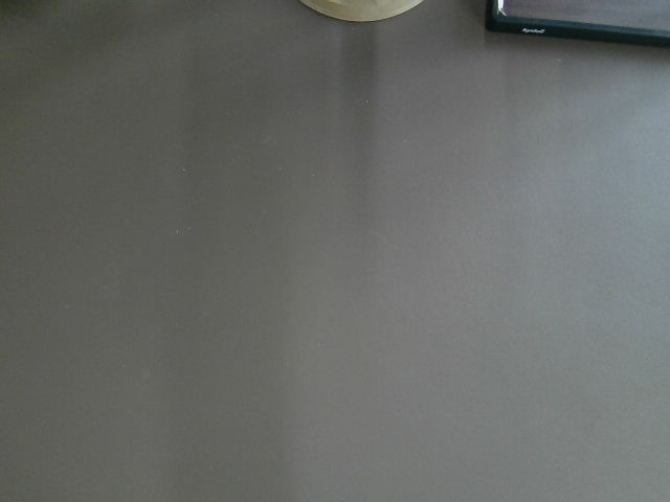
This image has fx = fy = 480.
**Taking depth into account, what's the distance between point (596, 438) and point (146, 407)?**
Approximately 33.1 centimetres

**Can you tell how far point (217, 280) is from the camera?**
Approximately 35.7 centimetres

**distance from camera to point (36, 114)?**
Approximately 36.0 centimetres

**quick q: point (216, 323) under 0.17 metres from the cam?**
No

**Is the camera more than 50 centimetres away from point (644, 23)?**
No

